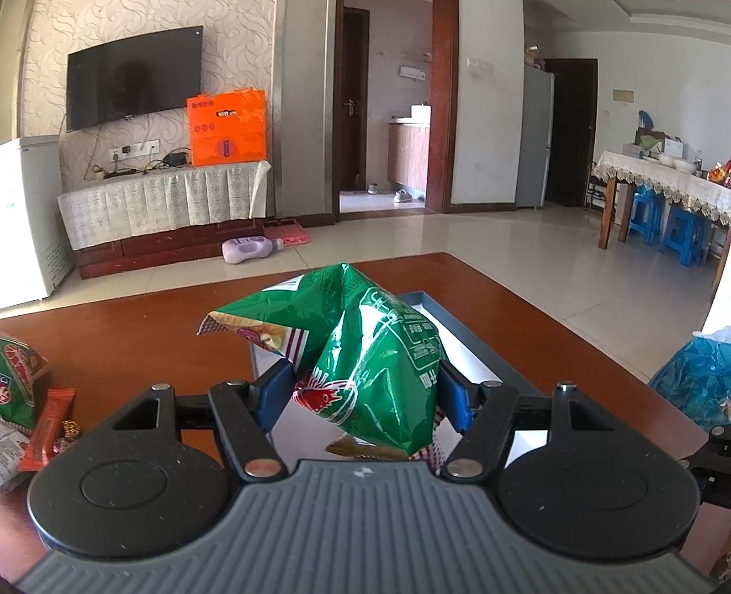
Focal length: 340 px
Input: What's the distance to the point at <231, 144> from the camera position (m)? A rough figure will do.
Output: About 1.56 metres from the camera.
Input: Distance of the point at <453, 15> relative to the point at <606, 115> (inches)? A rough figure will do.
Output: Approximately 103 inches.
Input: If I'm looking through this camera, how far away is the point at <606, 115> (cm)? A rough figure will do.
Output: Looks like 315 centimetres.
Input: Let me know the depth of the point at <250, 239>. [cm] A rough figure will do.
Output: I'd say 176 centimetres.
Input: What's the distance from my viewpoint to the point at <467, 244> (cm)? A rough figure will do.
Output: Roughly 211 centimetres.
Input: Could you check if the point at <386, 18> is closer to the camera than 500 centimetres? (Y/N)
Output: Y.
